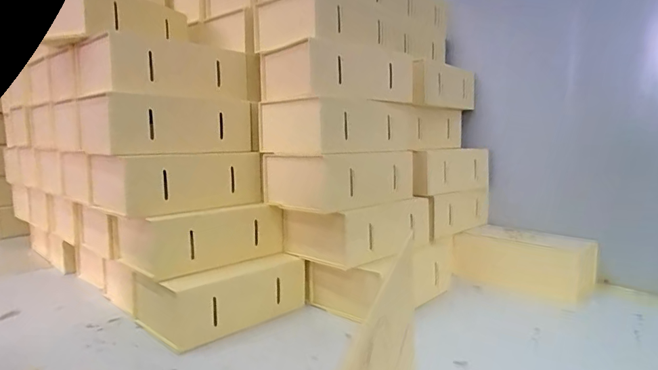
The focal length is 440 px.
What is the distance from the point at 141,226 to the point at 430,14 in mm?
516

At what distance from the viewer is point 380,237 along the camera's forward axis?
48.4 cm

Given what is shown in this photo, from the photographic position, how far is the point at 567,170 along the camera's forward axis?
968mm

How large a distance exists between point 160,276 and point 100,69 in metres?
0.214

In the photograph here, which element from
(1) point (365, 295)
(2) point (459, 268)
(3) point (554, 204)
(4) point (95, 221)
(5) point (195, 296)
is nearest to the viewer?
(5) point (195, 296)

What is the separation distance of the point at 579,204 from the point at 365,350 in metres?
0.819

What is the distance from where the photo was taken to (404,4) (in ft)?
2.144

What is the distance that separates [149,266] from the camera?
0.430m

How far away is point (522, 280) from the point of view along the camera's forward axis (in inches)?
23.80

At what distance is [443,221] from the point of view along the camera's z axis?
613mm

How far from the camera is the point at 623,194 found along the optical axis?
3.167ft

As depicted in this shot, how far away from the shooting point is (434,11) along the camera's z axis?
679 millimetres

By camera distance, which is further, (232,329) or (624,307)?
(624,307)

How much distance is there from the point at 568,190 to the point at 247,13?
825 mm

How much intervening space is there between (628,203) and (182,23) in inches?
38.40

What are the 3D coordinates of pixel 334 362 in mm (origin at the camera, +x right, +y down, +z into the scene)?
(5, 165, 405)

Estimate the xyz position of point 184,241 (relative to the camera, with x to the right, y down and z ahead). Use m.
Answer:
(-0.146, 0.057, 0.442)

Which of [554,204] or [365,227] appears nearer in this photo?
[365,227]

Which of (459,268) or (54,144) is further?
(459,268)

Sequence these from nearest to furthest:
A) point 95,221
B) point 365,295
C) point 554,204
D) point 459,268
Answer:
1. point 365,295
2. point 95,221
3. point 459,268
4. point 554,204

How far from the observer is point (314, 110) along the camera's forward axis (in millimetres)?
457

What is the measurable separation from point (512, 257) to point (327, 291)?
270 millimetres

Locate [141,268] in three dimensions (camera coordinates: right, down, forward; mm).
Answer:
(-189, 84, 441)
